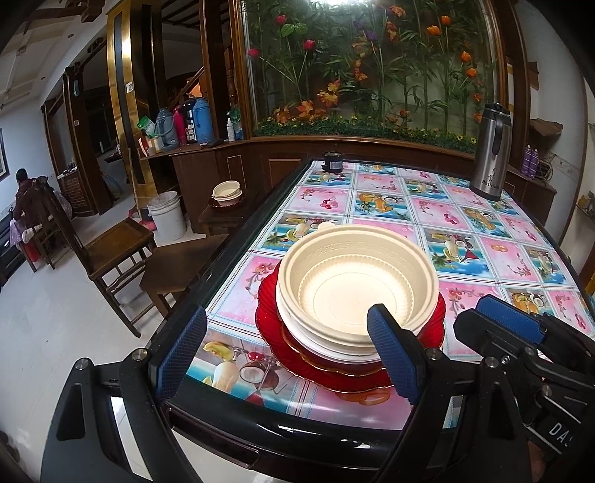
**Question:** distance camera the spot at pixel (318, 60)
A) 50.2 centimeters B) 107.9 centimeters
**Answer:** B

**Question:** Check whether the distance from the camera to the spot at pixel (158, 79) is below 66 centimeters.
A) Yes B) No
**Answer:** B

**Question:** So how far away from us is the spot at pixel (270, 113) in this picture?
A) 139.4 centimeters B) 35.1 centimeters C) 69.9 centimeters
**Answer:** A

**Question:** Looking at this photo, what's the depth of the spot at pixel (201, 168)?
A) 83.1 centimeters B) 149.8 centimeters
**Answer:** B

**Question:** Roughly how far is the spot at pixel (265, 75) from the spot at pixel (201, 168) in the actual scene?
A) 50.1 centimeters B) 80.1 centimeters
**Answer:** B

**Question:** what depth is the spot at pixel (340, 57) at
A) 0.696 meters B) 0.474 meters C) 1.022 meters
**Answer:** C

